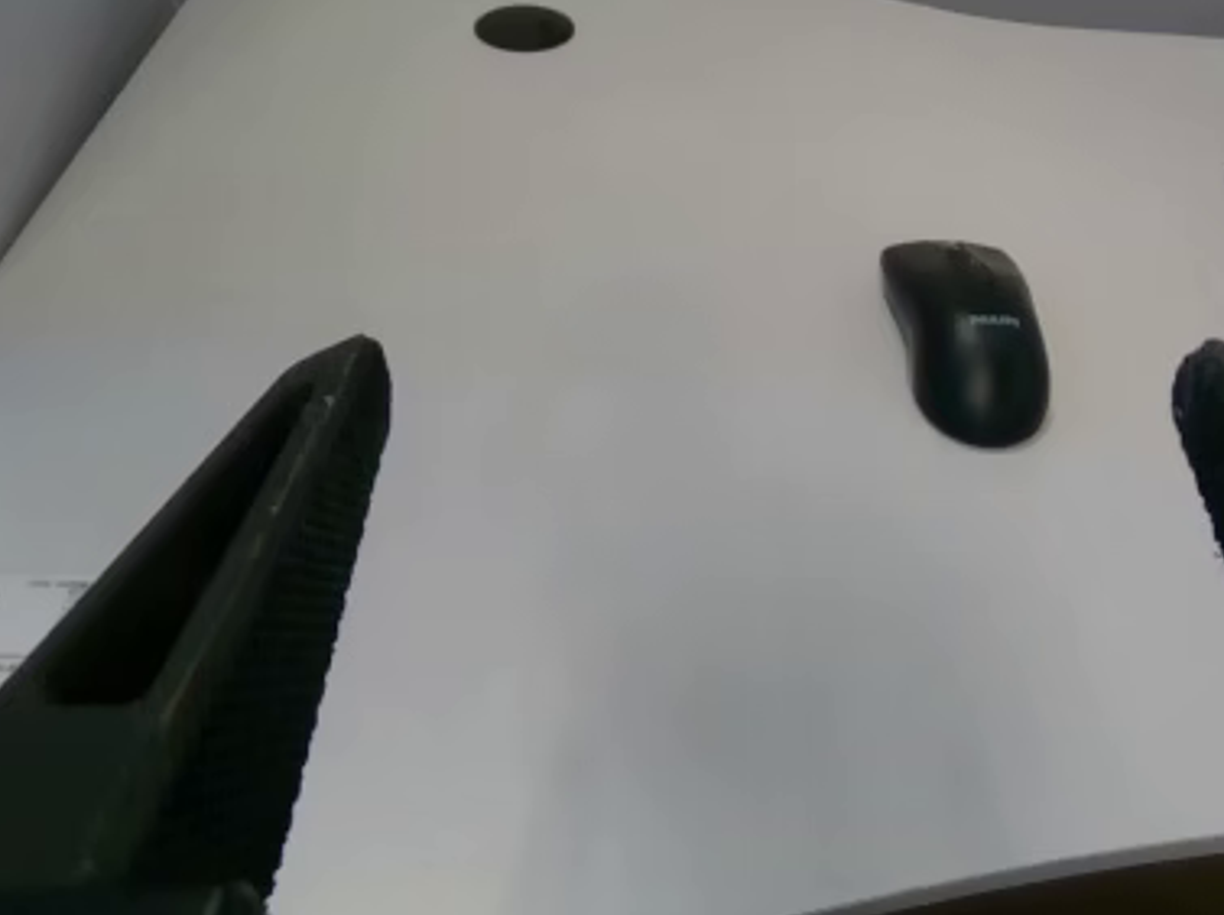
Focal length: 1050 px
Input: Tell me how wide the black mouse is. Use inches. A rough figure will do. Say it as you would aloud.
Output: two inches
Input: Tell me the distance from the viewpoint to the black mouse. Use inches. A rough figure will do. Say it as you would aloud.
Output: sixteen inches
